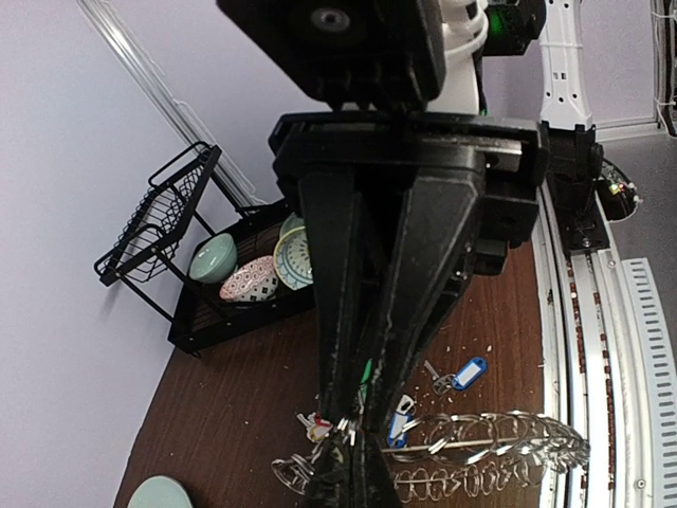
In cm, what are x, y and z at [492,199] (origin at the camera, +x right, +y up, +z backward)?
(4.9, 2.2, -11.3)

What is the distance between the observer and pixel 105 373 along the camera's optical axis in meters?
0.551

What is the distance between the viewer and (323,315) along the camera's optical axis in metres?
0.102

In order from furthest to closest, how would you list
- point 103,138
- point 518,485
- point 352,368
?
point 103,138 > point 518,485 > point 352,368

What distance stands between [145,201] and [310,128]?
662mm

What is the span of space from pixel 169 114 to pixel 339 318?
0.866 metres

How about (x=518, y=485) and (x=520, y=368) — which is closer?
(x=518, y=485)

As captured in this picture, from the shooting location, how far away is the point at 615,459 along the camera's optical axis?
0.251m

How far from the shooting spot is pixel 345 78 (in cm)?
7.0

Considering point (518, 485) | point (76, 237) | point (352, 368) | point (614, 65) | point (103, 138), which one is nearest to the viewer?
point (352, 368)

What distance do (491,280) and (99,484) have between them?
0.782 m

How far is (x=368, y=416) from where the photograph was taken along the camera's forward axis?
93 mm

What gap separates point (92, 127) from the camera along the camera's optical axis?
57.3 centimetres

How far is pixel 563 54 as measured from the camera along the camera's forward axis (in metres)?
0.305

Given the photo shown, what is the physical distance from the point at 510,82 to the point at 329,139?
56.8 cm

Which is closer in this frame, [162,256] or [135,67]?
[162,256]

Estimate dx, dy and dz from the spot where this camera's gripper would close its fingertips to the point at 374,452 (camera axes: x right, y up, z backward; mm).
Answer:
(5, 6, 15)

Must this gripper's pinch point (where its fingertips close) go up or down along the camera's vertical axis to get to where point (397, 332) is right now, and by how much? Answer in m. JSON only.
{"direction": "up", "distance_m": 0.034}

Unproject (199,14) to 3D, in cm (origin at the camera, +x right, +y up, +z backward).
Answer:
(-30.3, 50.7, -55.7)

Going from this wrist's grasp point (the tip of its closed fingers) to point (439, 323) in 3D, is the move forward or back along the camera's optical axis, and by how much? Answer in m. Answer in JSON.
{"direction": "forward", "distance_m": 0.039}

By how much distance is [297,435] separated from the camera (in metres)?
0.443

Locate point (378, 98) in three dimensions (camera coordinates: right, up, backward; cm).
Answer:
(0.7, 3.8, -7.6)

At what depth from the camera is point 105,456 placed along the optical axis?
504 millimetres

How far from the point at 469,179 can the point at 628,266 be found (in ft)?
1.410

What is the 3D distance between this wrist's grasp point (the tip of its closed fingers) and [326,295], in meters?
0.045

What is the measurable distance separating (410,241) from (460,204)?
17mm
